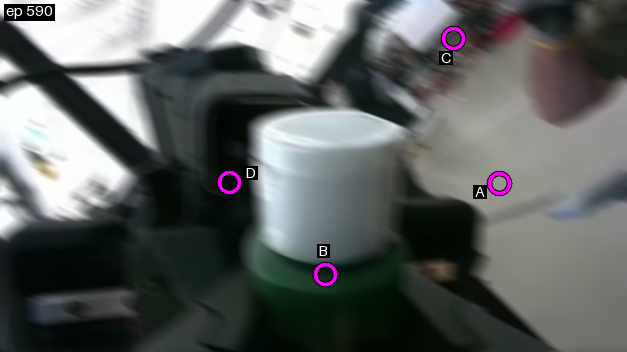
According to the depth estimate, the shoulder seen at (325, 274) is 0.07m from the camera.
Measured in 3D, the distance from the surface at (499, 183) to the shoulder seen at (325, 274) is 3.07m.
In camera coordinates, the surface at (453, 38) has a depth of 4.47m.
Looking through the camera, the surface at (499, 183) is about 2.88m away.
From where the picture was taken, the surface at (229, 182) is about 0.18m away.
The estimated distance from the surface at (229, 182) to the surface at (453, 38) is 4.76m.
